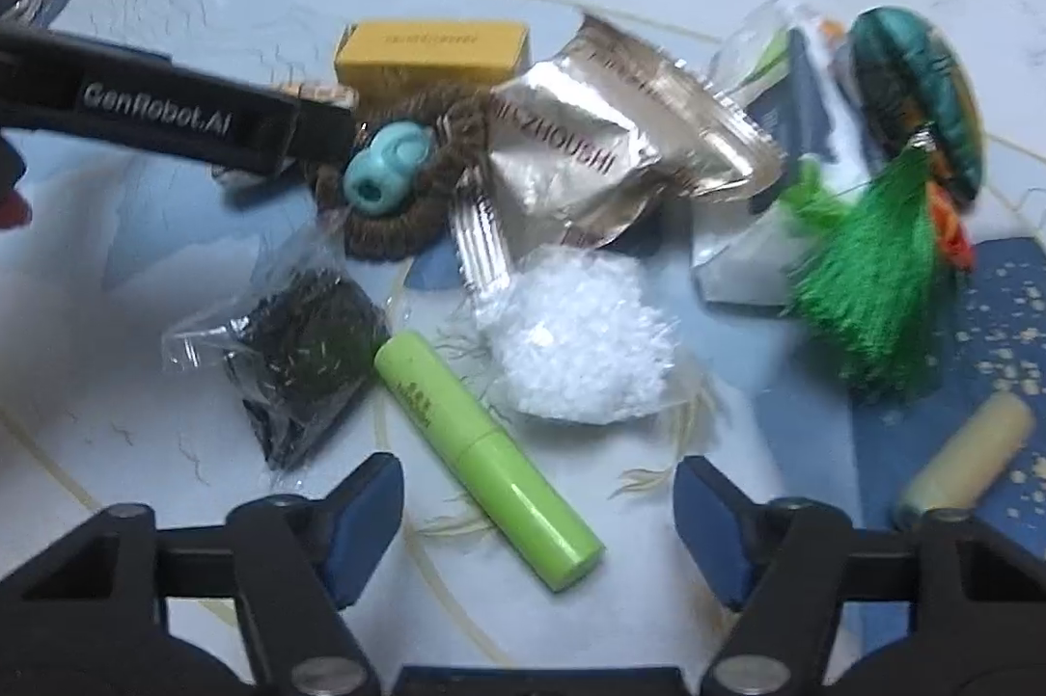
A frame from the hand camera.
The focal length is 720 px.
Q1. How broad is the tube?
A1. 1.8cm

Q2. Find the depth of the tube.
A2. 17.1cm

